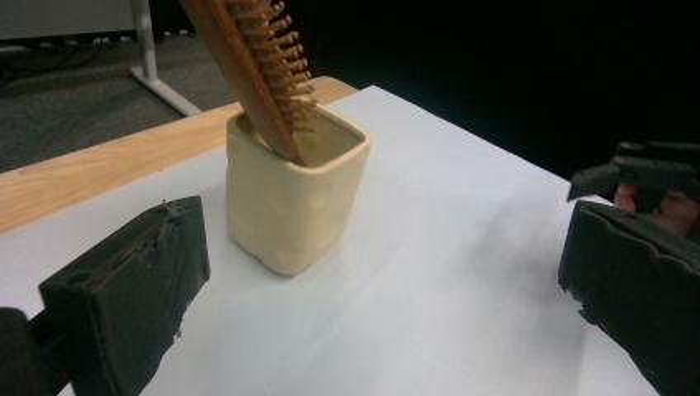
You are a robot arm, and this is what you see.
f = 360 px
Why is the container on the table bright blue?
It isn't blue; the container is a cream or pale yellow colour.
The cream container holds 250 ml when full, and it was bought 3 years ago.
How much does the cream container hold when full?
It holds 250 ml when full.
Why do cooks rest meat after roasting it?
Resting helps the meat keep its juices when it is cut.
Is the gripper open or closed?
It's open.
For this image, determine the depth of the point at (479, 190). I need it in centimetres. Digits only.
44.7
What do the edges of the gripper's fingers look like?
They look rough and ragged, as if worn or torn.
